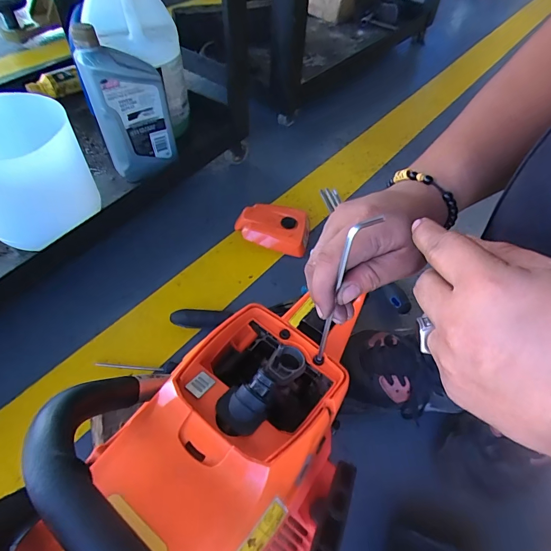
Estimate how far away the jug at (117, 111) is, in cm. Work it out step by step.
Opposite edges: (79, 22), (141, 181)
Physical span ≈ 26.5 cm
Apparent span = sqrt((141 - 79)^2 + (181 - 22)^2) = 171 px
Focal length ≈ 370 px
Distance from the camera = focal length * physical span / apparent span = 370 * 26.5 / 171 = 57.3 cm
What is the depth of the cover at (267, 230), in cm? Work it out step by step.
Opposite edges: (236, 221), (308, 238)
Physical span ≈ 13.4 cm
Apparent span = sqrt((308 - 236)^2 + (238 - 221)^2) = 74 px
Distance from the camera = focal length * physical span / apparent span = 370 * 13.4 / 74 = 67.0 cm
